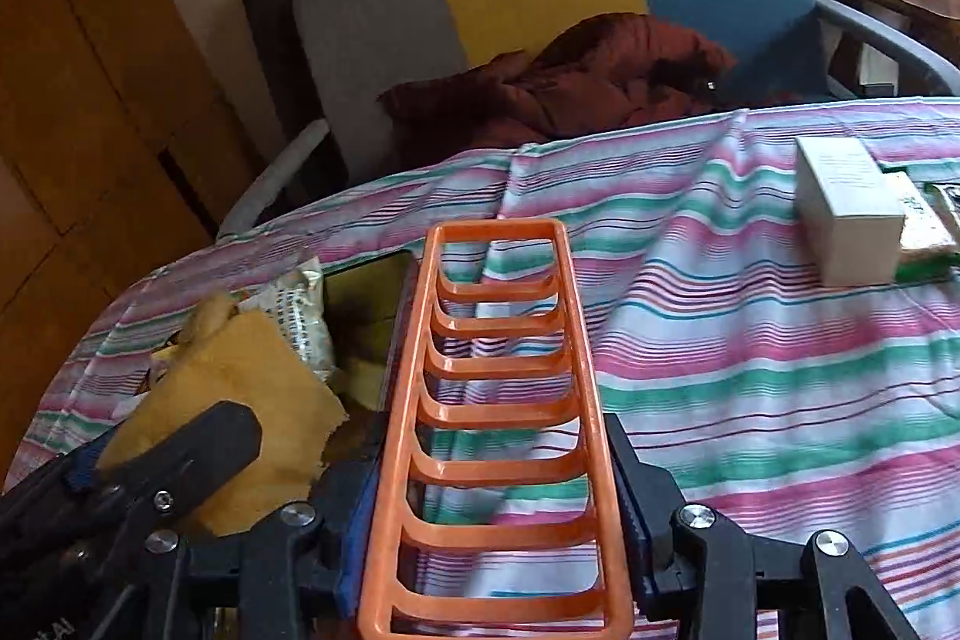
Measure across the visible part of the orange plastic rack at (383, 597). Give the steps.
Real size ≈ 4.7 cm
Opposite edges: (386, 443), (606, 438)
Size in the image = sqrt((606 - 386)^2 + (443 - 438)^2) = 220 px
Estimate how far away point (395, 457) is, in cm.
9.4
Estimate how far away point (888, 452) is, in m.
0.149
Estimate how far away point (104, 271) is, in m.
0.836
